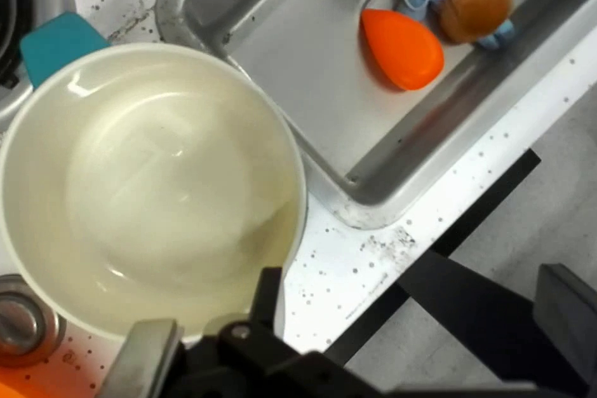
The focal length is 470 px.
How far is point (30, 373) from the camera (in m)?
0.267
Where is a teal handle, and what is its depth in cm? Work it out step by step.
Location: (64, 40)
Opposite edges: (25, 64), (90, 26)
Size in the image = √((90 - 25)² + (64 - 26)²) = 75 px
Physical size ≈ 3.1 cm
Distance from the camera = focal length × physical size / size in the image = 470 × 3.1 / 75 = 19.4 cm
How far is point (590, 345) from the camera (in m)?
0.118
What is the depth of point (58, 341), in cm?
26.7
